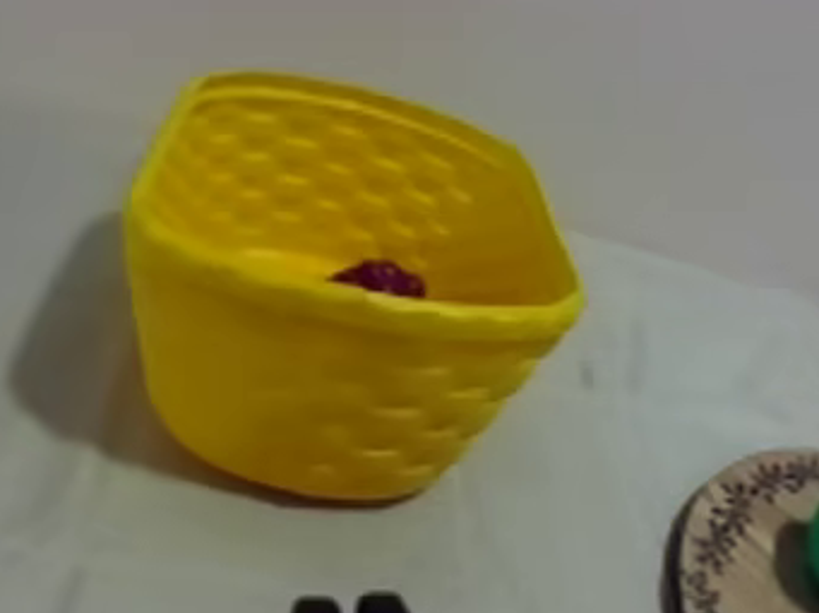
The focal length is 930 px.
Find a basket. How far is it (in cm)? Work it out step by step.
Position in the image: (335, 366)
Edges: (125, 231), (544, 356)
Apparent size = sqrt((544 - 125)^2 + (356 - 231)^2) = 437 px
True size: about 17.0 cm
Depth = focal length * true size / apparent size = 930 * 17.0 / 437 = 36.2 cm
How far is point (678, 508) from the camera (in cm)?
46.3
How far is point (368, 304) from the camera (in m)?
0.326
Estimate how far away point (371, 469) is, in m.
0.393
